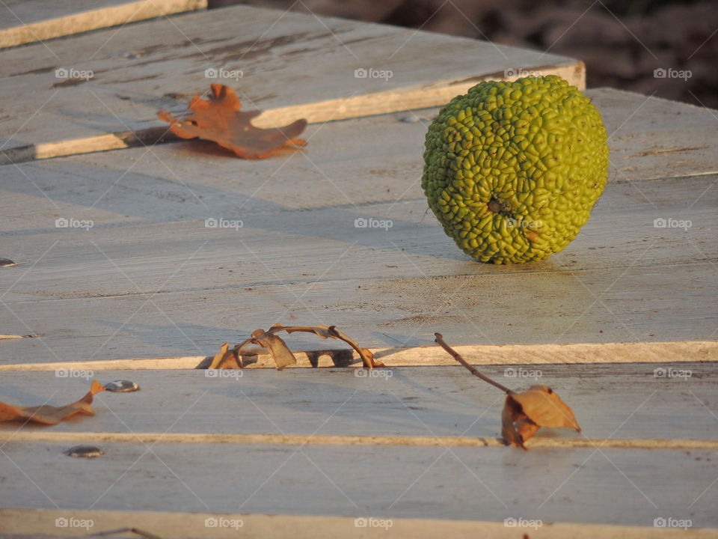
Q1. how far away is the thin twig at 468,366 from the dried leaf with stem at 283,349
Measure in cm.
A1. 9.8 centimetres

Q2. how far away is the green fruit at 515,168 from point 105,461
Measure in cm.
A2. 31.0 centimetres

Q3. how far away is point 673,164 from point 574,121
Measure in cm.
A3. 24.8 centimetres

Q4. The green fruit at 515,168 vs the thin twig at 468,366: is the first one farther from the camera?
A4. yes

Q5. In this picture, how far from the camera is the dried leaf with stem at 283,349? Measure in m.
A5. 0.708 metres

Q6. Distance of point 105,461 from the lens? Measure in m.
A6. 0.619 metres

